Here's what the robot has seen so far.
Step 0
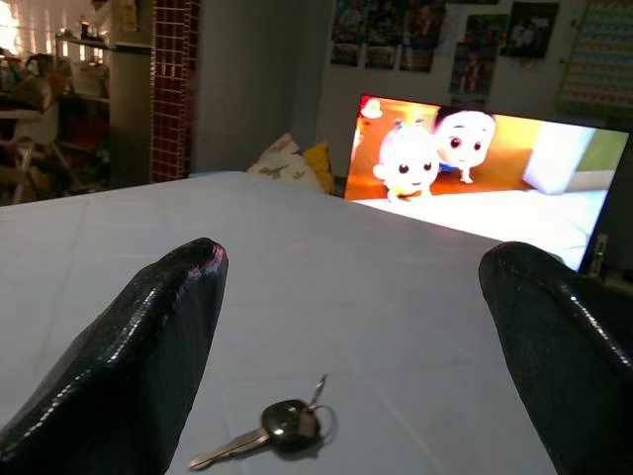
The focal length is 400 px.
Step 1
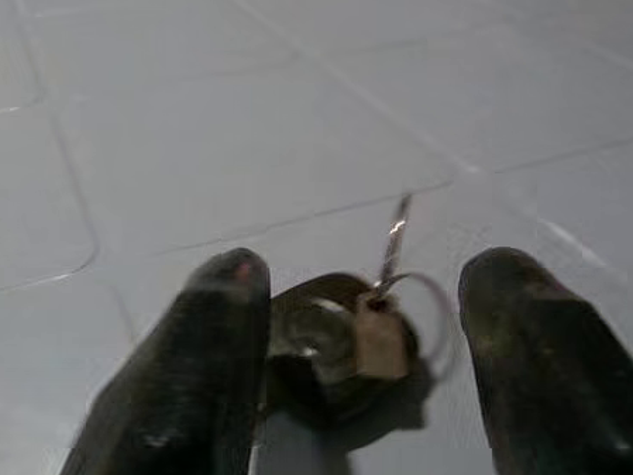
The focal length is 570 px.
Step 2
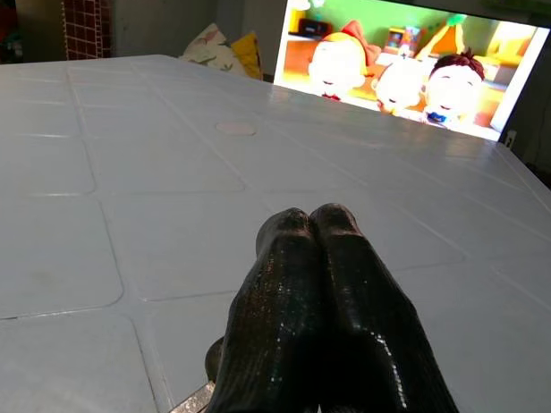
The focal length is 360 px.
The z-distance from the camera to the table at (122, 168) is 28.7 centimeters.
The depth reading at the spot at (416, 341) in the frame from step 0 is 37.9 centimeters.
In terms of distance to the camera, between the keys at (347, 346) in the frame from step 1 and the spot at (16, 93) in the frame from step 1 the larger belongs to the spot at (16, 93) in the frame from step 1.
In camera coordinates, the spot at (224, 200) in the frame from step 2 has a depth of 26.9 centimeters.
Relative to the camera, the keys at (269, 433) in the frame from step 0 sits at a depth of 23.7 centimeters.
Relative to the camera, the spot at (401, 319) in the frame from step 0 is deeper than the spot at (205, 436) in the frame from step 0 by 17.9 centimeters.
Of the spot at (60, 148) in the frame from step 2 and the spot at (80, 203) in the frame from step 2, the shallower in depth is the spot at (80, 203) in the frame from step 2.
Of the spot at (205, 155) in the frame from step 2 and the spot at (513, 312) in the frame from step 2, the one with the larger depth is the spot at (205, 155) in the frame from step 2.
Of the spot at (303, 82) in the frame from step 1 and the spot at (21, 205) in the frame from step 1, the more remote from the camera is the spot at (303, 82) in the frame from step 1.
